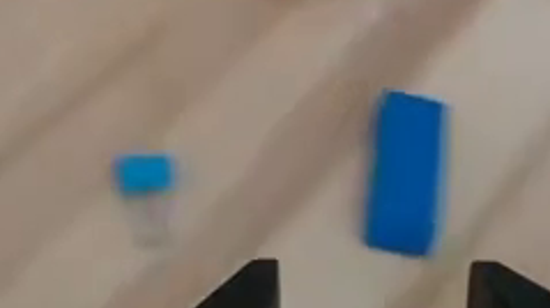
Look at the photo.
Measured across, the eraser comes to 2.3 cm.
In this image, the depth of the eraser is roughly 21.8 cm.
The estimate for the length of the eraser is 4.8 cm.
